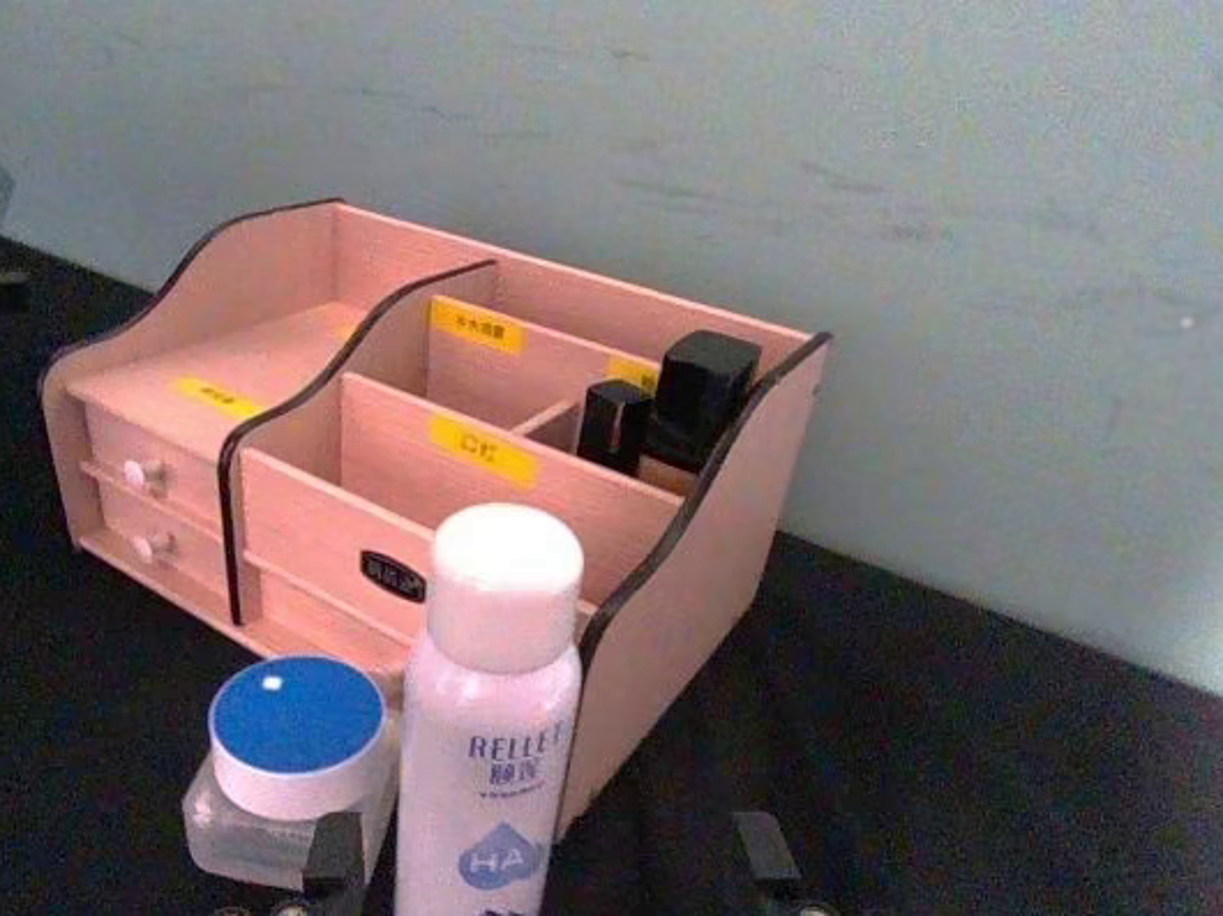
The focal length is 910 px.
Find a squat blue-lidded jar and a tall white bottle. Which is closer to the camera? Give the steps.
Squat blue-lidded jar: pixel (298, 744), depth ≈ 27.0 cm
Tall white bottle: pixel (492, 739), depth ≈ 21.2 cm
Compare the depths: 21.2 < 27.0
Answer: tall white bottle
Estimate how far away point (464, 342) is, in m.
0.409
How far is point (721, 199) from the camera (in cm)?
46.6
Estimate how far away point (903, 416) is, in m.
0.462
